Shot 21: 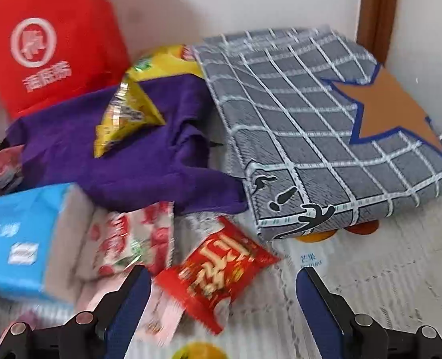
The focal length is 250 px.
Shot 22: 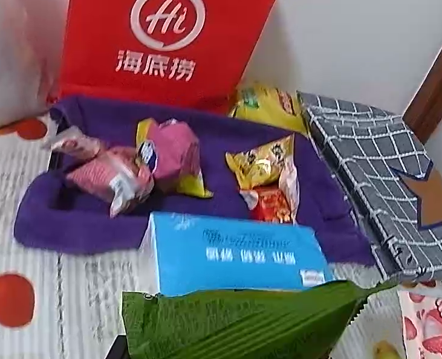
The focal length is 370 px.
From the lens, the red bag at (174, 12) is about 395 mm away.
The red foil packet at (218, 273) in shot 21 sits 140 mm from the camera.
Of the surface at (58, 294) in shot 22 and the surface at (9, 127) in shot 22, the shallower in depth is the surface at (58, 294) in shot 22.
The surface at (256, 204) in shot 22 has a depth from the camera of 403 mm.
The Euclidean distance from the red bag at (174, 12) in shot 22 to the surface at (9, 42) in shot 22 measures 185 mm.
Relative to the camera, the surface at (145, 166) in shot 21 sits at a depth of 234 mm.
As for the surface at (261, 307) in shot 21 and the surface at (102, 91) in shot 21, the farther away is the surface at (102, 91) in shot 21.
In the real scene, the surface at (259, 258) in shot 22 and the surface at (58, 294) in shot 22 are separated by 165 mm, point to point.
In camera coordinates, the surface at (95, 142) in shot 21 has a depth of 278 mm.
